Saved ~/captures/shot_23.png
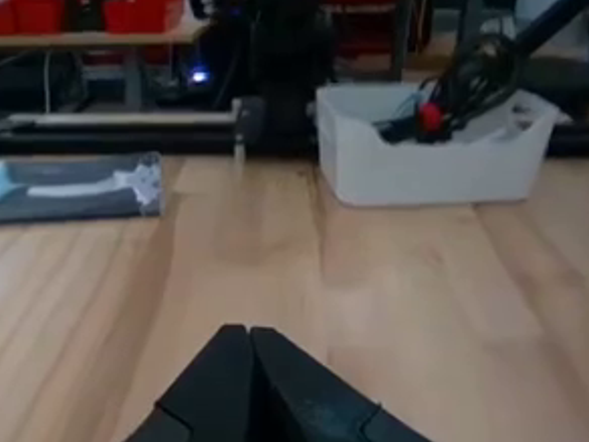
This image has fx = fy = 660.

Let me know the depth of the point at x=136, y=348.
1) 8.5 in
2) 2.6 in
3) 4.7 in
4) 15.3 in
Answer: 4
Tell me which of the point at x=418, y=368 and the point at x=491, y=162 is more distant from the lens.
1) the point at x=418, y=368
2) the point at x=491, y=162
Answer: 2
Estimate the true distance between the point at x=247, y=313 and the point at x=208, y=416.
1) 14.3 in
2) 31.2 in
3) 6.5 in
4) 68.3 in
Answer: 1
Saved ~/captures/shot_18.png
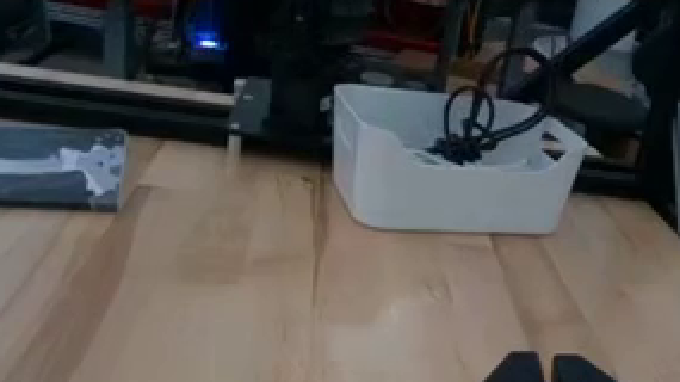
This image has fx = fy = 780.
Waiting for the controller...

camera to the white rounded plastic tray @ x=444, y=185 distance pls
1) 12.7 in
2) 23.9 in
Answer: 2
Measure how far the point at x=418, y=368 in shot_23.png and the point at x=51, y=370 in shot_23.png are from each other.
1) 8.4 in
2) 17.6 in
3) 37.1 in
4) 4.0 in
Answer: 1
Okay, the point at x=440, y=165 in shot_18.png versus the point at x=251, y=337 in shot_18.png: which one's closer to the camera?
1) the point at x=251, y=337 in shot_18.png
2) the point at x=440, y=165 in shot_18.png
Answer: 1
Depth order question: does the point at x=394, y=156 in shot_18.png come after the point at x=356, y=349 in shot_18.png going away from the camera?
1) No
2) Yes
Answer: 2
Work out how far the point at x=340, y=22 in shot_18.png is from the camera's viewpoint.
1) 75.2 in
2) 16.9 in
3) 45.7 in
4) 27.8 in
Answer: 4
